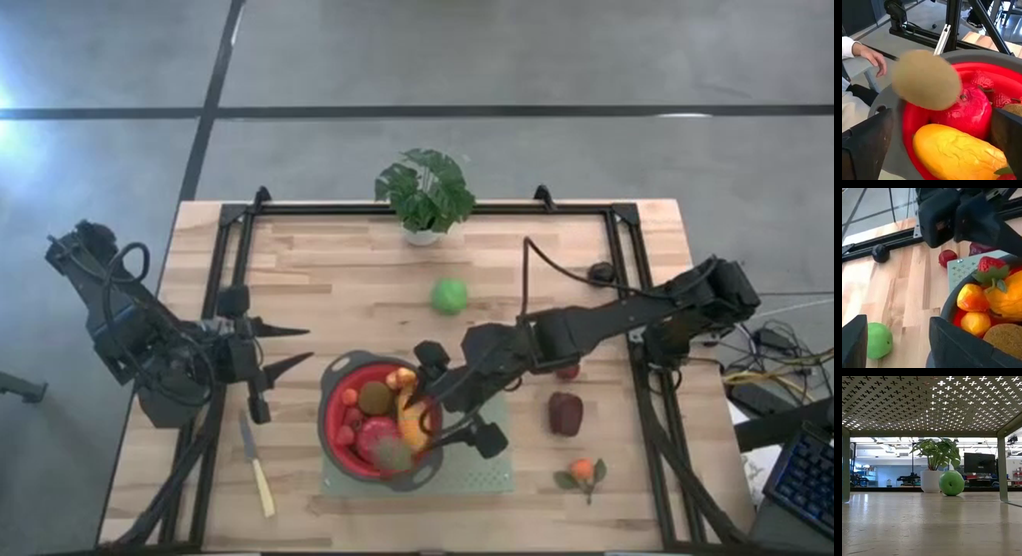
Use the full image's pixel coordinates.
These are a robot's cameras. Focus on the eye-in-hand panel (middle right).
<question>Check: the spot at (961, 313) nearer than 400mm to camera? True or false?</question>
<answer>true</answer>
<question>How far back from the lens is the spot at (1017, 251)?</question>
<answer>247mm</answer>
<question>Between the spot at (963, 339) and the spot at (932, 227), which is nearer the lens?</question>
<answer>the spot at (963, 339)</answer>
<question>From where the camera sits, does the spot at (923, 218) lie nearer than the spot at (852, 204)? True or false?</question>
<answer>true</answer>
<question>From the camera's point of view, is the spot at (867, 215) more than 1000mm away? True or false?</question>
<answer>true</answer>
